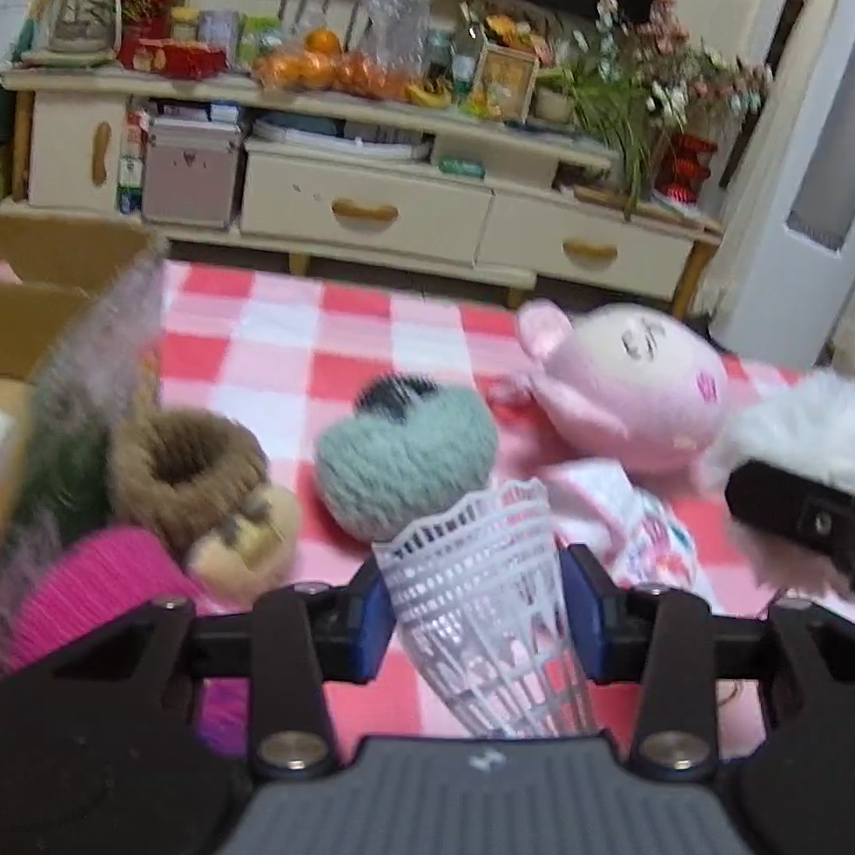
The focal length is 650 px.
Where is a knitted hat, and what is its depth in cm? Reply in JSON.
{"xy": [419, 443], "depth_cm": 26.7}
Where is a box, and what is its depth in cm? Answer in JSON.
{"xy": [85, 333], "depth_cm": 18.0}
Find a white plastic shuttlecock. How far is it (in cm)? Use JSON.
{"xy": [472, 577], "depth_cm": 11.7}
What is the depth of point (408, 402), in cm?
29.1
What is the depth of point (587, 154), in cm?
134.1
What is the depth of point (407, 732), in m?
0.209
